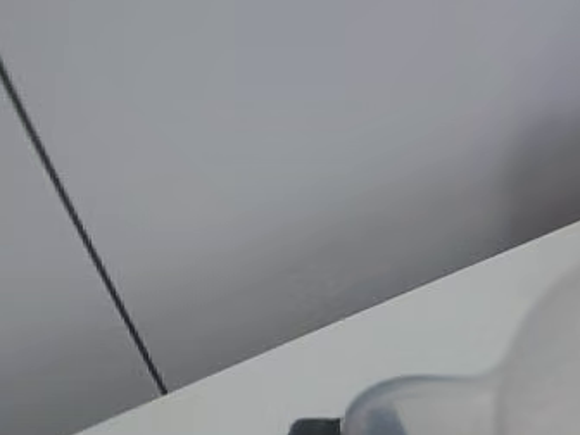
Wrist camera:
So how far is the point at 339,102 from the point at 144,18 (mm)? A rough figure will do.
105 mm
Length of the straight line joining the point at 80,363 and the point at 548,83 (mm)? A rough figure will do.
295 mm
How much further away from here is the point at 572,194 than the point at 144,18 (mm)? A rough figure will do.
122 mm
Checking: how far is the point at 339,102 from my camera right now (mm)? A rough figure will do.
455 mm
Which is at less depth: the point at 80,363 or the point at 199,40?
The point at 199,40
